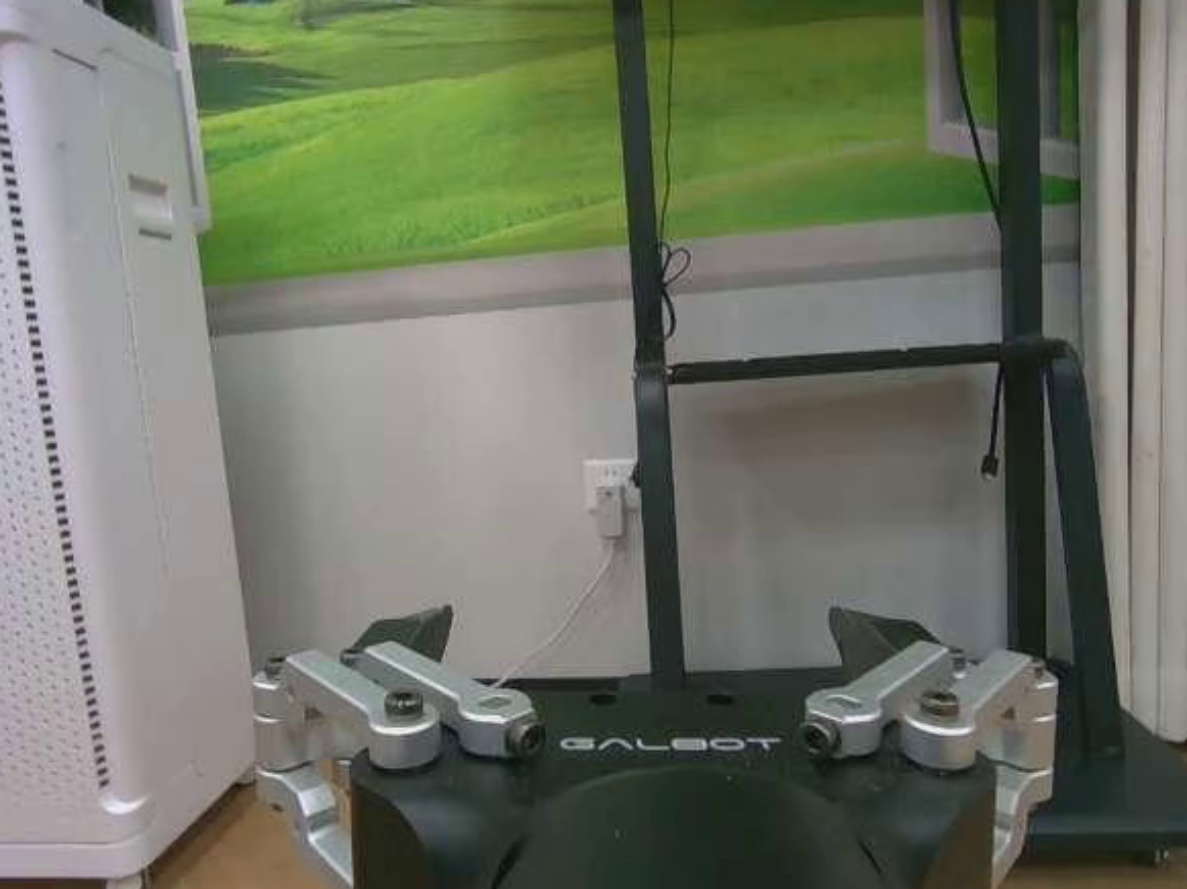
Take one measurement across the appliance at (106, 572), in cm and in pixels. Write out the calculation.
Physical size: about 101.6 cm
Edge pixels: (106, 17), (106, 879)
Apparent size = 879 - 17 = 862 px
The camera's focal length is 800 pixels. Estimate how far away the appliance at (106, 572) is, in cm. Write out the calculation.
Distance = focal length * physical size / apparent size = 800 * 101.6 / 862 = 94.3 cm
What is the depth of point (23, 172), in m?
0.835
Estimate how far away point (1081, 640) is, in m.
0.973
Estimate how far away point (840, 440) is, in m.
1.267
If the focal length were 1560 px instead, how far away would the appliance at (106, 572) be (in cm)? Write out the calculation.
Distance = focal length * physical size / apparent size = 1560 * 101.6 / 862 = 183.9 cm
